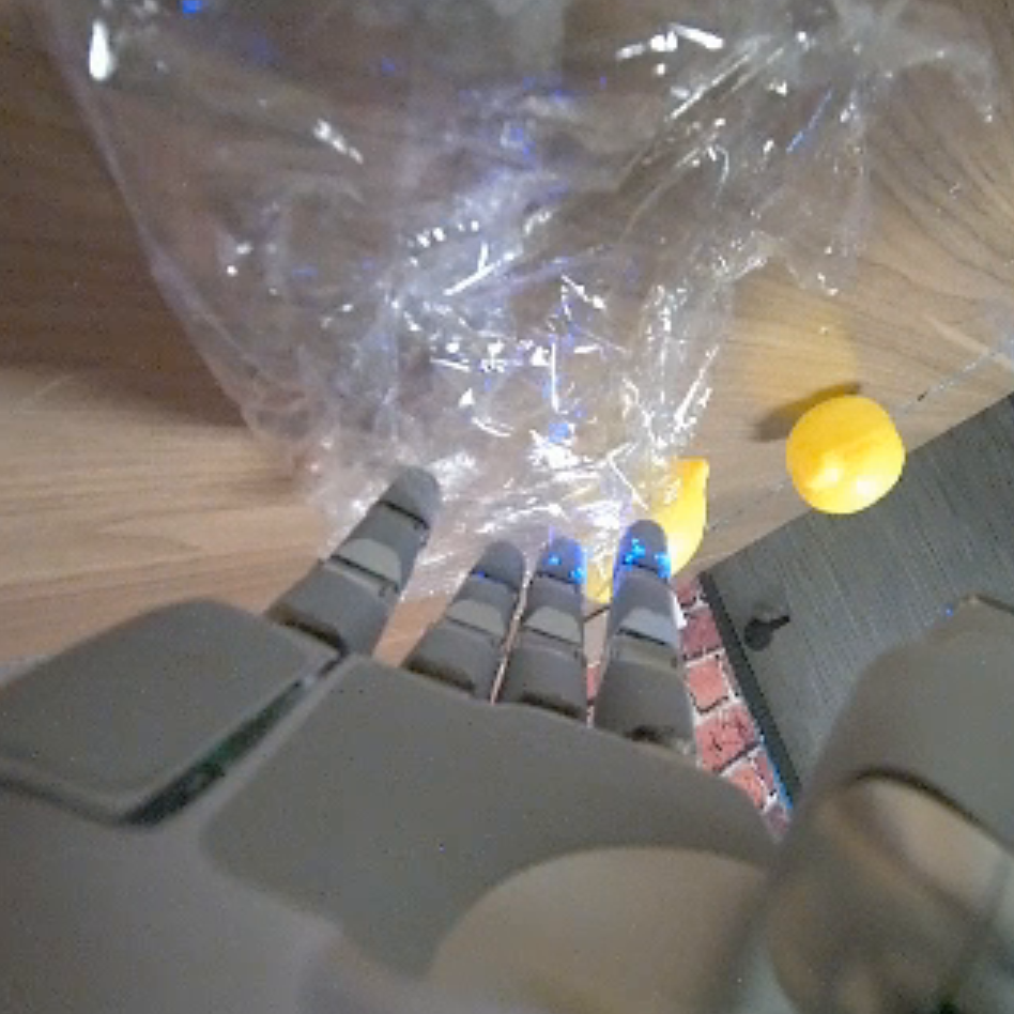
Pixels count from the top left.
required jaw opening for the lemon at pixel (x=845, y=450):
0.058 m
